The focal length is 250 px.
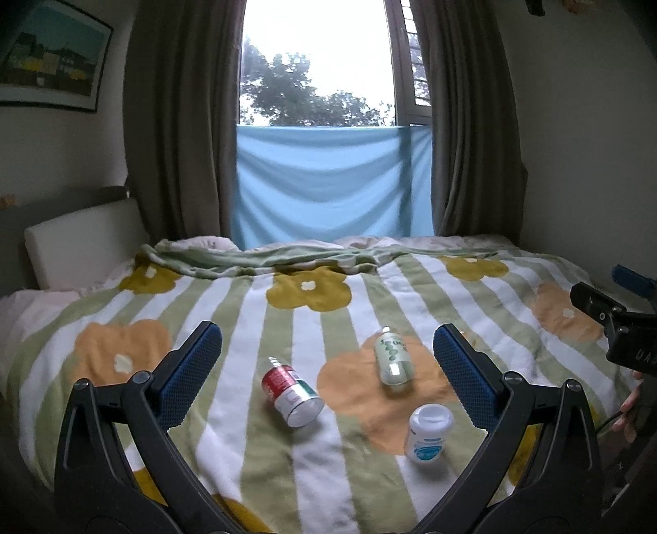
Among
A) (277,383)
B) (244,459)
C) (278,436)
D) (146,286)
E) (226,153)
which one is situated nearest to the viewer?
(244,459)

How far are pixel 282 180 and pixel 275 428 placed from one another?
42.53 inches

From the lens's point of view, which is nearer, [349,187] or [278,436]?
[278,436]

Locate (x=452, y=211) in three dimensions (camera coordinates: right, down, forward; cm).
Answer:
(64.1, -23.3, 116.6)

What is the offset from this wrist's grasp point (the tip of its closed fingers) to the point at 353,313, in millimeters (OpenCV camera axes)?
(65, 102, 473)

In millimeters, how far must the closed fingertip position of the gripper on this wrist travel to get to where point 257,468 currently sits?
272

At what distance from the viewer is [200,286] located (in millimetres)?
669

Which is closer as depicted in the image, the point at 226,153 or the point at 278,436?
the point at 278,436

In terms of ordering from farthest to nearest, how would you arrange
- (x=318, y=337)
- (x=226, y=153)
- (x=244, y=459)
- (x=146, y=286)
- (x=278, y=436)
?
(x=226, y=153)
(x=146, y=286)
(x=318, y=337)
(x=278, y=436)
(x=244, y=459)

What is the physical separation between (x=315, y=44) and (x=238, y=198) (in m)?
0.955

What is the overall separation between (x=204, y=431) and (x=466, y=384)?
14.47 inches

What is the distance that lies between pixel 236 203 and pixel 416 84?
1182 mm

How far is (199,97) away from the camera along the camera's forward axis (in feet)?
2.659

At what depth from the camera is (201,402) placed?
0.324m

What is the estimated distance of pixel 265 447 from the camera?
26.6 cm

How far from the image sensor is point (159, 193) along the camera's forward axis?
3.074 ft

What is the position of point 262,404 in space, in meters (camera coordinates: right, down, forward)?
(-0.102, 0.234, 0.344)

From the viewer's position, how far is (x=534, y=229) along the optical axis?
1031mm

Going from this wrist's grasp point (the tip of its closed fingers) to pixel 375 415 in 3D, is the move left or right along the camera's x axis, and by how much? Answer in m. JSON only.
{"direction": "right", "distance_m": 0.075}

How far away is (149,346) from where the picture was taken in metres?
0.396

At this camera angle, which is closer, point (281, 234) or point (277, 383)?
point (277, 383)

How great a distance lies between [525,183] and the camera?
1039mm

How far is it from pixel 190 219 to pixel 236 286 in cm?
48.3

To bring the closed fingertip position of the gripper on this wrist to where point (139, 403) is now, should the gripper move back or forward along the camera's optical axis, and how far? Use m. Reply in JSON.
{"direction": "back", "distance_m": 0.081}

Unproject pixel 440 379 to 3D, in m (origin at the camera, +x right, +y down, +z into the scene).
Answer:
(0.203, 0.218, 0.381)

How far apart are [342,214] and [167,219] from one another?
862mm

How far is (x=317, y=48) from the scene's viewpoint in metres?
1.025
